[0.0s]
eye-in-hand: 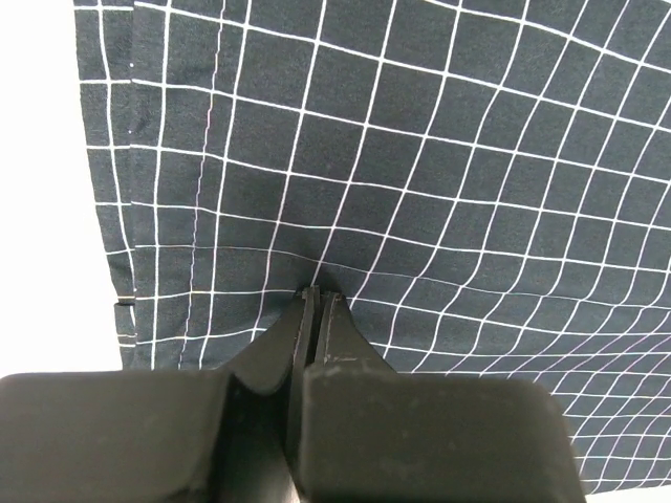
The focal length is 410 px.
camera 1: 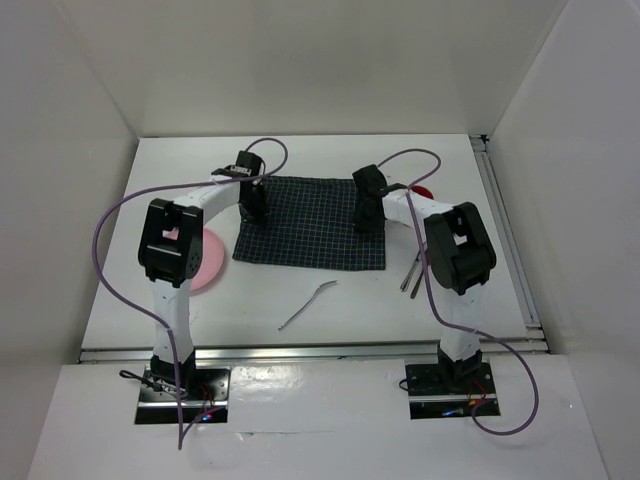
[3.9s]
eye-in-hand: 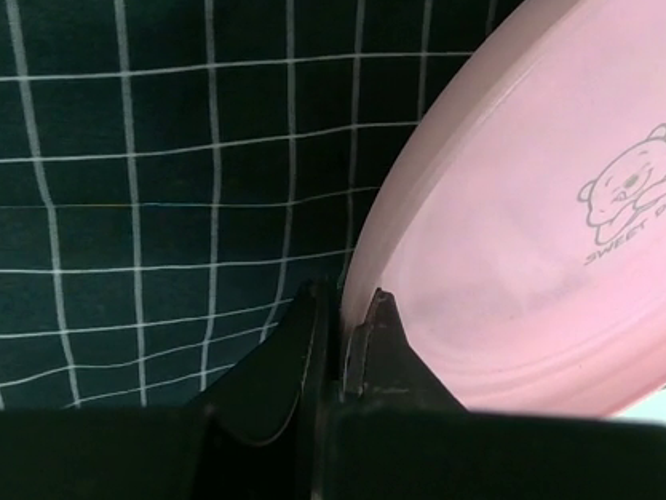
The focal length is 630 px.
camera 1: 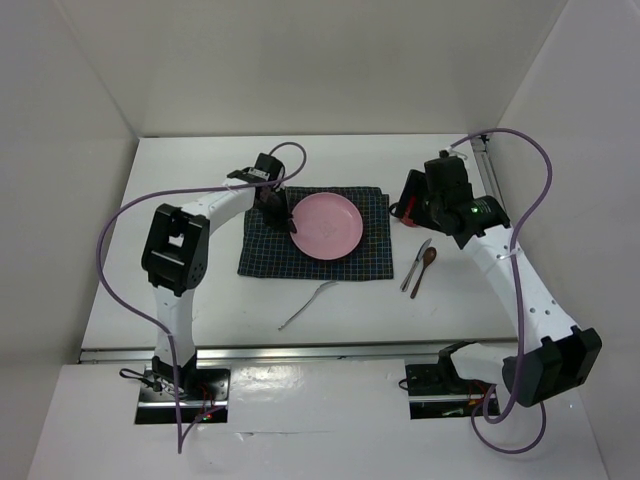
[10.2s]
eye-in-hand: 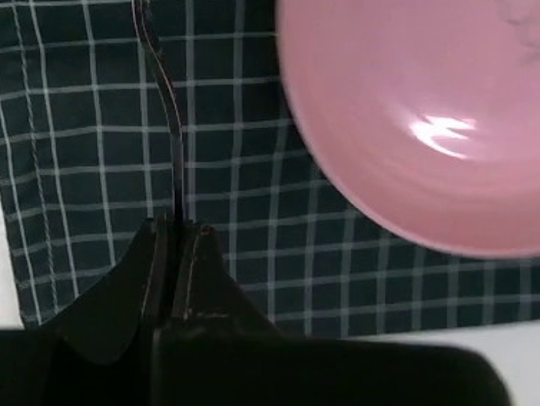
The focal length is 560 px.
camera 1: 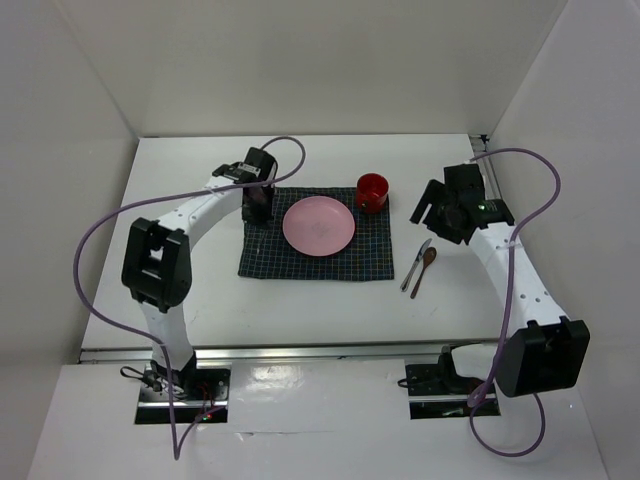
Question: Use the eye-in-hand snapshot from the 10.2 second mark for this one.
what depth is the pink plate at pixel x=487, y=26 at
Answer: Depth: 8.4 inches.

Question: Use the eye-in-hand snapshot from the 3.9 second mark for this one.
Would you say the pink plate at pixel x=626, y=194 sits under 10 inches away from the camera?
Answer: Yes.

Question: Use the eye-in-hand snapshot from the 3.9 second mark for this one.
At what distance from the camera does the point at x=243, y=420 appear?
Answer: 2.9 inches or so.

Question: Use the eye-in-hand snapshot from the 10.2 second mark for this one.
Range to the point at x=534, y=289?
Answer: Roughly 11.2 inches from the viewpoint.

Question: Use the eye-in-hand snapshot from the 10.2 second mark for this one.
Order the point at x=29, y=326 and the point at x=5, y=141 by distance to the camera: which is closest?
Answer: The point at x=5, y=141 is closest.

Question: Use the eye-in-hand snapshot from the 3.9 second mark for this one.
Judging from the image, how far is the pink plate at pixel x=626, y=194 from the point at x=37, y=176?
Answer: They're about 5.9 inches apart.

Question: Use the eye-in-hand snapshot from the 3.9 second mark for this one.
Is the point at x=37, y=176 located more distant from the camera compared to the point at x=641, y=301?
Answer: No.

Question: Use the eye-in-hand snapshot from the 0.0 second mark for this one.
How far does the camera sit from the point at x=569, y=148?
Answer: Looks like 5.1 inches.

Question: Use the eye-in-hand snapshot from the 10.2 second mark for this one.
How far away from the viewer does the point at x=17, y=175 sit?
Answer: Close to 8.0 inches.

